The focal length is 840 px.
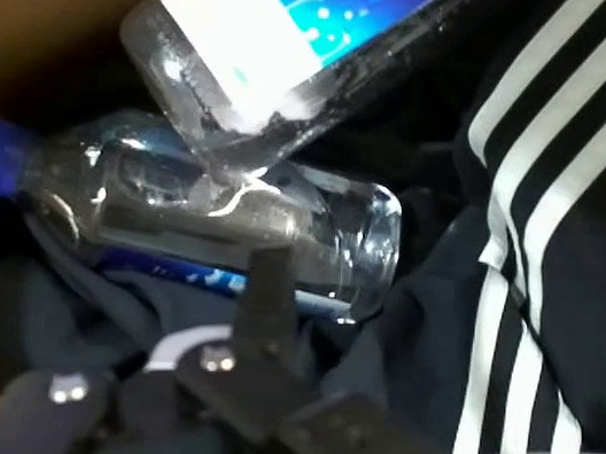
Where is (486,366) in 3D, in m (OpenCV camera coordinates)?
(0.071, 0.054, 0.321)

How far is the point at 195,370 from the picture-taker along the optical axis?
0.115m

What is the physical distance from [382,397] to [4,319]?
0.153 meters

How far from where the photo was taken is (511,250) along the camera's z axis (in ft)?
1.082

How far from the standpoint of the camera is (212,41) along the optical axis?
0.263 m

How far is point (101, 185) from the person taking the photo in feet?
1.094

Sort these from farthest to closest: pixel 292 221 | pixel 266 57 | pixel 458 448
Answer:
pixel 292 221, pixel 458 448, pixel 266 57

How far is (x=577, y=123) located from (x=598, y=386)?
9.4 cm

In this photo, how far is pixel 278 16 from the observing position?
26.4cm

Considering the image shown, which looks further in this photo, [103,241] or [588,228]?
[103,241]

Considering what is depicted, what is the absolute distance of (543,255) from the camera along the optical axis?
281mm

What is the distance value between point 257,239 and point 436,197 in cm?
8.6

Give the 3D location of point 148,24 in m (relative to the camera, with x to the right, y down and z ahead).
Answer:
(-0.049, -0.065, 0.271)

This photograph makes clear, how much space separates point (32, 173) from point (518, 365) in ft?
0.654

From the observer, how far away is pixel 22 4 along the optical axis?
1.032ft

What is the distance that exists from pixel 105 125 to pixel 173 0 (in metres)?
0.086

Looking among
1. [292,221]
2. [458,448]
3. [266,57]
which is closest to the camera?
[266,57]

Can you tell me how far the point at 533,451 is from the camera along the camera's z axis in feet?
0.999

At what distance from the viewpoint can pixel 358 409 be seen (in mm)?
98

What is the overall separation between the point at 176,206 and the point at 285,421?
0.249 m

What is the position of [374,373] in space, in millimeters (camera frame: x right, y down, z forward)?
(28, 56, 324)

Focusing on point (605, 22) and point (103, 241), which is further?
point (103, 241)

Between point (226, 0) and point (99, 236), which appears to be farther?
point (99, 236)
